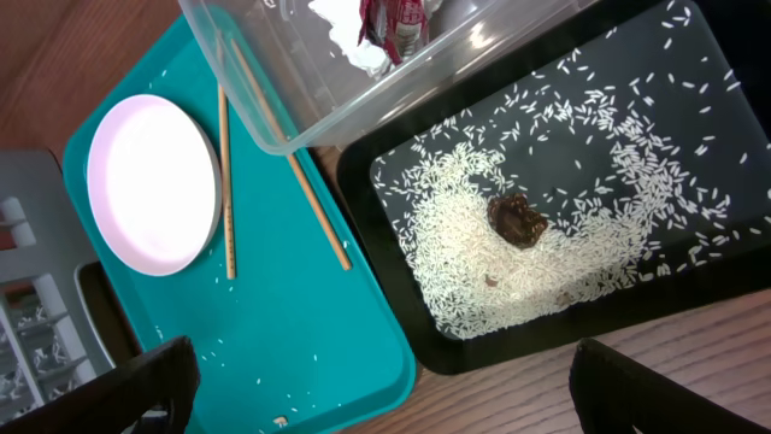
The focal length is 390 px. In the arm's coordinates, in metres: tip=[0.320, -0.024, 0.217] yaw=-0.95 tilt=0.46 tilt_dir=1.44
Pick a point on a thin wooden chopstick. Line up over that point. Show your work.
Thin wooden chopstick: pixel (301, 176)
Going straight down, the gripper lands at: (482, 229)
Gap right in the picture: about -0.160 m
Gap up in the picture: about 0.038 m
Picture right, in the arm's axes = (cos(yaw), sin(yaw)) = (cos(-0.95), sin(-0.95)) = (0.582, -0.813)
Picture up, in the arm's axes = (-sin(yaw), cos(yaw)) = (0.813, 0.582)
Move = gap right * picture right + gap up * picture up = -0.160 * (0.582, -0.813) + 0.038 * (0.813, 0.582) = (-0.062, 0.152) m
New position = tip + move = (0.320, -0.024) + (-0.062, 0.152) = (0.258, 0.128) m
Length of the move = sqrt((-0.062)^2 + 0.152^2) = 0.164 m
Lined up before moving (within 0.02 m)? 0.164 >= 0.02, so no
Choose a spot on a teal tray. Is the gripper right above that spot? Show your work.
Teal tray: pixel (293, 330)
Going straight down, the gripper lands at: (482, 229)
Gap right in the picture: about -0.173 m
Gap up in the picture: about -0.110 m
Picture right, in the arm's axes = (cos(yaw), sin(yaw)) = (cos(-0.95), sin(-0.95)) = (0.582, -0.813)
Picture up, in the arm's axes = (-sin(yaw), cos(yaw)) = (0.813, 0.582)
Move = gap right * picture right + gap up * picture up = -0.173 * (0.582, -0.813) + (-0.110) * (0.813, 0.582) = (-0.190, 0.077) m
New position = tip + move = (0.320, -0.024) + (-0.190, 0.077) = (0.130, 0.053) m
Length of the move = sqrt((-0.190)^2 + 0.077^2) = 0.205 m
Lined up (within 0.02 m)? 0.205 >= 0.02, so no
